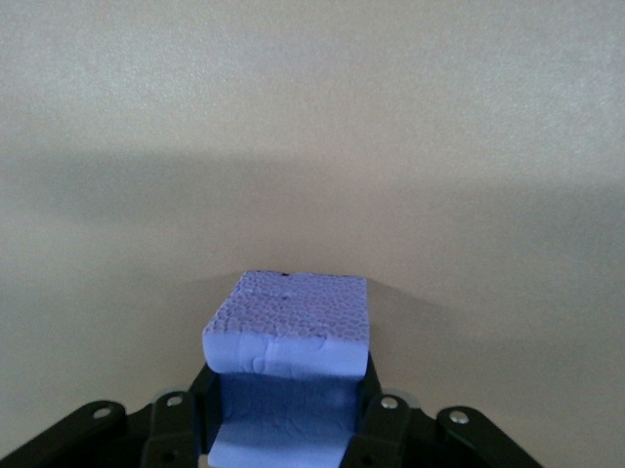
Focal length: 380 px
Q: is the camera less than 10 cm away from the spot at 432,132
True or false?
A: false
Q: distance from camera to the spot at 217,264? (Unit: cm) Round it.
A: approx. 18 cm
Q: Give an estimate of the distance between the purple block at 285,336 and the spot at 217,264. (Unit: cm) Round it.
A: approx. 7 cm
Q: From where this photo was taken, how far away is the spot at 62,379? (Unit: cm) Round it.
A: approx. 21 cm
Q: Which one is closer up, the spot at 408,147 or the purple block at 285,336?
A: the purple block at 285,336
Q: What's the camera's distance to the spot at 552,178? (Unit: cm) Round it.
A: approx. 16 cm
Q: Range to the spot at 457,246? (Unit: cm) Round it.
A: approx. 17 cm
